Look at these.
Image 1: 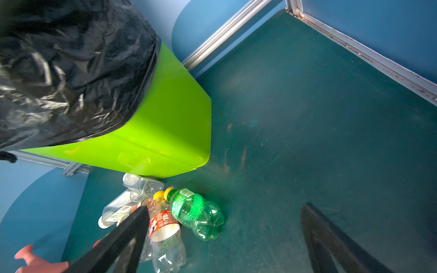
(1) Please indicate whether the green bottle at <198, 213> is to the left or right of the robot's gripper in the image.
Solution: left
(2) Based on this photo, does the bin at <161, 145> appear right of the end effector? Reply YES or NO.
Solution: NO
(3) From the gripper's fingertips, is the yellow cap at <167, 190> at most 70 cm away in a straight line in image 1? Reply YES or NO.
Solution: YES
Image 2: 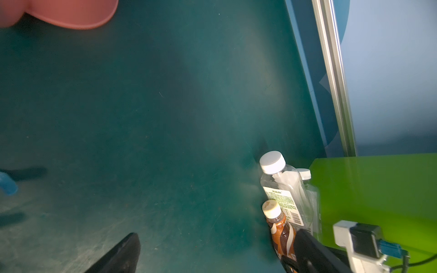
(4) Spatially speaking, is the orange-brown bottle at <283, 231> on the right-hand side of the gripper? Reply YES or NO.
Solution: YES
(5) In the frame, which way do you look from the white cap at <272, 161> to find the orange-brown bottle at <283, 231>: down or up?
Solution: down
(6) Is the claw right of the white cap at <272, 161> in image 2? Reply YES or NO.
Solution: NO
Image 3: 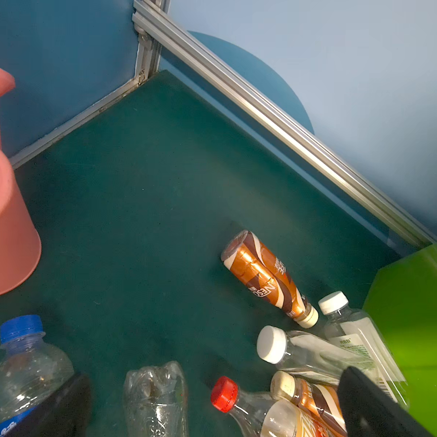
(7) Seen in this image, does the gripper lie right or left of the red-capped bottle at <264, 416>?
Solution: left
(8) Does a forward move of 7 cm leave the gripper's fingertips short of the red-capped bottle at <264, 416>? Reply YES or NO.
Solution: YES
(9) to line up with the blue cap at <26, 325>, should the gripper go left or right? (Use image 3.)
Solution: left
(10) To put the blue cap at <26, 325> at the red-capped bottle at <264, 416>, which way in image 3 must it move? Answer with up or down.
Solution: down
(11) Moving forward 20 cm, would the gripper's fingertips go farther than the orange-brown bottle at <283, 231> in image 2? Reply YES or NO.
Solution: YES
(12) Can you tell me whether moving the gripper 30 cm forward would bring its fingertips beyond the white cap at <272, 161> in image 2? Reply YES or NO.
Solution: YES
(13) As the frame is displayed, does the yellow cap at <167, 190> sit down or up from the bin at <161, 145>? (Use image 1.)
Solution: down
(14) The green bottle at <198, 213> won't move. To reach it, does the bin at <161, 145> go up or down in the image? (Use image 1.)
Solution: down
